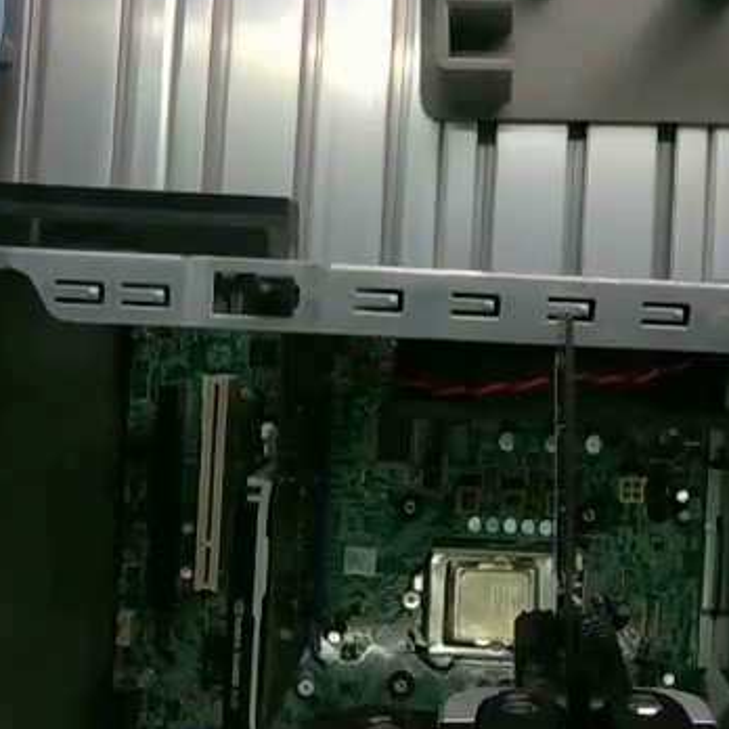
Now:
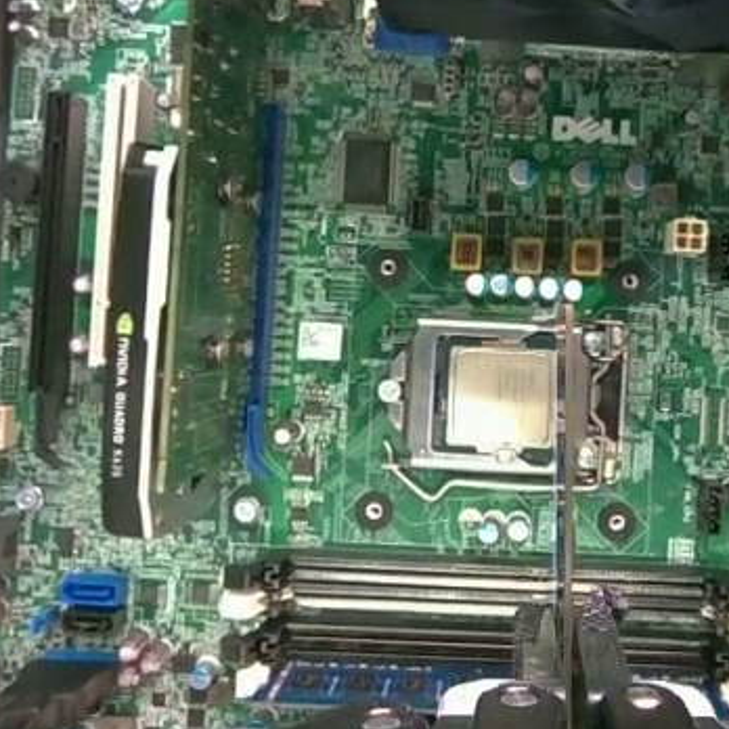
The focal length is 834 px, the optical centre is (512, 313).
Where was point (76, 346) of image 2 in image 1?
[185, 573]
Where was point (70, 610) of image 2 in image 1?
out of view
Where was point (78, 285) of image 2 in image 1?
[185, 529]
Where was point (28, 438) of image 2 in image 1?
[145, 633]
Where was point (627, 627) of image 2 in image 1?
out of view
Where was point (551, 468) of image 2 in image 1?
hidden
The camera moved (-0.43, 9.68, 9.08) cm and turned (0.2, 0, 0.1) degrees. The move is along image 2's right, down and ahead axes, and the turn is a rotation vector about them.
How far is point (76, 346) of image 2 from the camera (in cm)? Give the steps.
In image 1: (185, 573)
Lens distortion: small
Without the rotation = (185, 573) rotated by (-0.2, 0, -0.1) degrees = (185, 577)
Disparity in y = 577 - 346 = 231 px
Pixels from centre = 577 - 313 = 264 px
Depth = (focal length * move down - pixels from centre * move ahead) / disparity = (834 * 9.68 - 264 * 9.08) / 231 = (8073.12 - 2397.12) / 231 = 5676 / 231 = 24.6 cm
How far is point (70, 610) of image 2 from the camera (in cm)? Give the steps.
In image 1: out of view, so can't triangulate
Depth: about 24.6 cm
